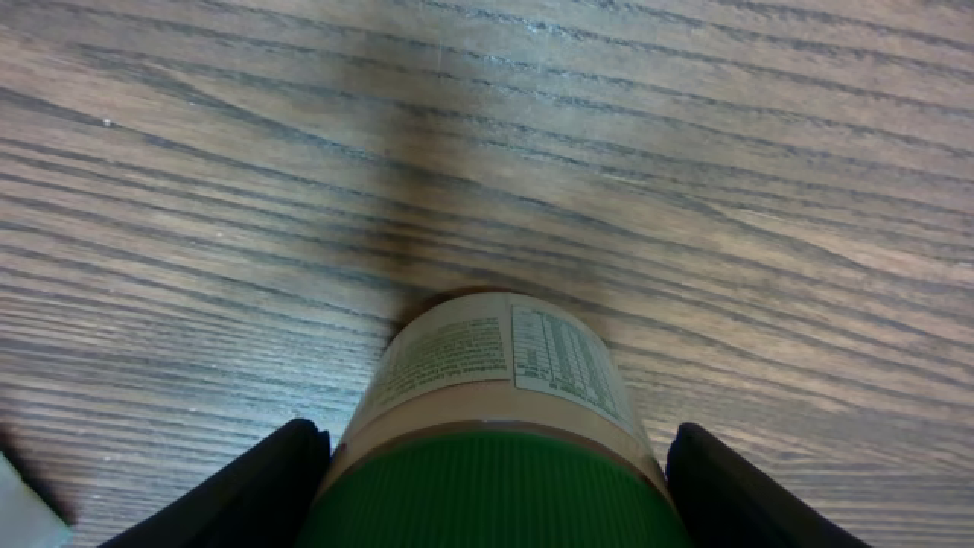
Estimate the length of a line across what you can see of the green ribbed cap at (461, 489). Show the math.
Actual size ≈ 4.9 cm
Endpoints: (329, 489), (653, 489)
Apparent size = 653 − 329 = 324 px
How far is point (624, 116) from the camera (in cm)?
12.5
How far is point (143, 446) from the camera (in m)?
0.137
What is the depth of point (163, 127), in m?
0.113
